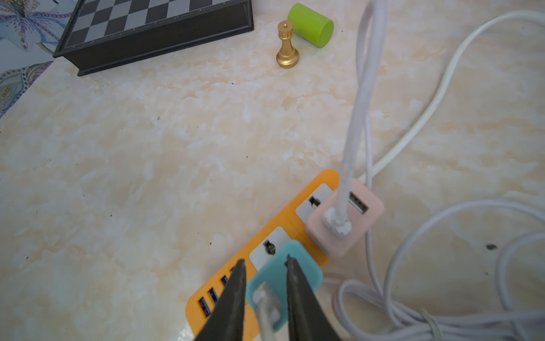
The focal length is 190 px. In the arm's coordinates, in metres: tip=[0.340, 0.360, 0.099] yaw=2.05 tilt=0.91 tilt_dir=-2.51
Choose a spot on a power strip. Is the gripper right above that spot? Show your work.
Power strip: pixel (284, 229)
Where the gripper would land: (268, 271)
Offset right in the picture ≈ 0.005 m
Offset up in the picture ≈ 0.025 m
Picture right, in the arm's axes = (cos(yaw), sin(yaw)) = (cos(2.05), sin(2.05)) = (-0.461, 0.887)
Picture up, in the arm's axes = (-sin(yaw), cos(yaw)) = (-0.887, -0.461)
Move = offset right × picture right + offset up × picture up = 0.005 × (-0.461, 0.887) + 0.025 × (-0.887, -0.461) = (-0.024, -0.007) m
Goal = tip + move = (0.340, 0.360) + (-0.024, -0.007) = (0.316, 0.353) m
Length of the move = √((-0.024)² + (-0.007)²) = 0.025 m
Lined up (within 0.02 m)? 0.025 ≥ 0.02, so no
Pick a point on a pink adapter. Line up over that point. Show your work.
Pink adapter: pixel (366, 207)
Where the gripper would land: (268, 271)
Offset right in the picture ≈ 0.054 m
Offset up in the picture ≈ 0.030 m
Picture right, in the arm's axes = (cos(yaw), sin(yaw)) = (cos(2.05), sin(2.05)) = (-0.461, 0.887)
Picture up, in the arm's axes = (-sin(yaw), cos(yaw)) = (-0.887, -0.461)
Move = offset right × picture right + offset up × picture up = 0.054 × (-0.461, 0.887) + 0.030 × (-0.887, -0.461) = (-0.052, 0.034) m
Goal = tip + move = (0.340, 0.360) + (-0.052, 0.034) = (0.288, 0.394) m
Length of the move = √((-0.052)² + 0.034²) = 0.062 m
Lined up already (within 0.02 m)? 0.062 ≥ 0.02, so no
